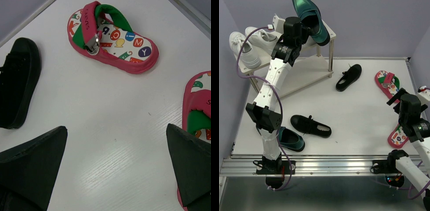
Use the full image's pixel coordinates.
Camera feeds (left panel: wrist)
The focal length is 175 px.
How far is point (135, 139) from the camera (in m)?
0.36
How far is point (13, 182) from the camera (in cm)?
7.7
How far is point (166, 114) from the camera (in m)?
0.35
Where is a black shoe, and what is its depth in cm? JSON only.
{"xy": [13, 81], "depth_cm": 42.8}
